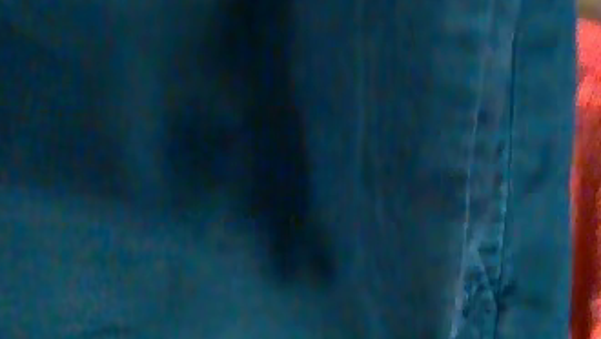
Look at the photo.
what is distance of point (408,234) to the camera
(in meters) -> 0.124 m
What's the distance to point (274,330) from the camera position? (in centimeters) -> 14.9 cm
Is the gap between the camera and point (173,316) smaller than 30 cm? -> yes
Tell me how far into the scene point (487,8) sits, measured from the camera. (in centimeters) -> 11.2 cm
